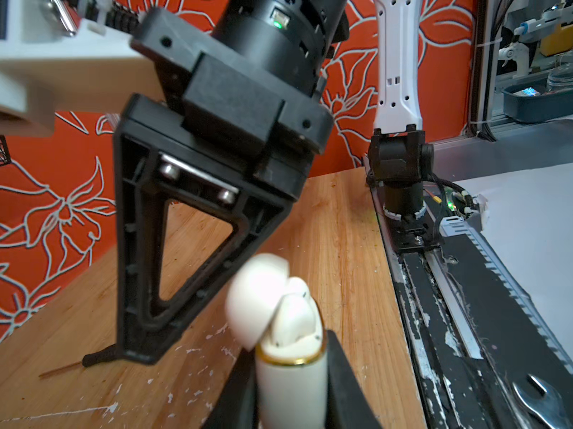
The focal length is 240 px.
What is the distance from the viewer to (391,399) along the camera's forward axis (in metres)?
0.225

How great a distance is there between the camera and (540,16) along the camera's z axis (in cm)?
78.4

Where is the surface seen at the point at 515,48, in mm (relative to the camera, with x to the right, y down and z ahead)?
(845, -574, 855)

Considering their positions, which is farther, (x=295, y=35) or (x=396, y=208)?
(x=396, y=208)

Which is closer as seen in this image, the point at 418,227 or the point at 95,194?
the point at 418,227

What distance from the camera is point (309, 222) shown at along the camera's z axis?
502mm

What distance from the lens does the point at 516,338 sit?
234 millimetres

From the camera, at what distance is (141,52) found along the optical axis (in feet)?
0.222

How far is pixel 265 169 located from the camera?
0.280ft

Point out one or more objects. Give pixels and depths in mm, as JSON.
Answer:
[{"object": "cream-white charging case", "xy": [291, 393], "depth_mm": 66}]

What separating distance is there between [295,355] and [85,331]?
20.67 inches

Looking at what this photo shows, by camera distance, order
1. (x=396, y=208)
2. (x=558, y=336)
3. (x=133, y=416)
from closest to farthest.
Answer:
(x=558, y=336), (x=133, y=416), (x=396, y=208)

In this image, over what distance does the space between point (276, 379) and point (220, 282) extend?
0.042m

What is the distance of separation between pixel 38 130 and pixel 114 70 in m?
0.046

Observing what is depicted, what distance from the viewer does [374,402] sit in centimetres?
22.7

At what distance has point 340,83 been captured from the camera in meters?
0.630

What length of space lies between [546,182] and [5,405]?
88.0 cm

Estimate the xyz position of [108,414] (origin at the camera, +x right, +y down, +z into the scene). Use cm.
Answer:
(-21.0, 22.0, 29.4)
